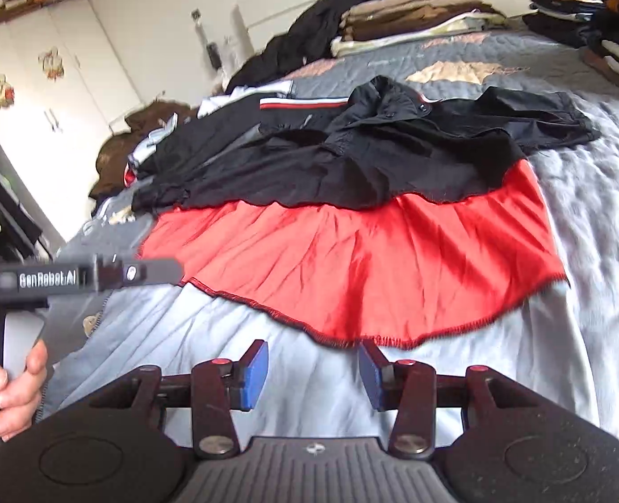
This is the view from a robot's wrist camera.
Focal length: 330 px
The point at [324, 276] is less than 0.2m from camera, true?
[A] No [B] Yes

[A] No

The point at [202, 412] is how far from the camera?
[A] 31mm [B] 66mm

[B] 66mm

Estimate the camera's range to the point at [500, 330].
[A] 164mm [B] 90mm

[A] 164mm

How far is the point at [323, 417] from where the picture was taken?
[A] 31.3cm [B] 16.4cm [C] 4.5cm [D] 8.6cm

[B] 16.4cm

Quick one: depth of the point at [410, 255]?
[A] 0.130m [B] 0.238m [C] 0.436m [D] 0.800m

[B] 0.238m

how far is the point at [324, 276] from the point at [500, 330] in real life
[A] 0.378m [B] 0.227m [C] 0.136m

[C] 0.136m

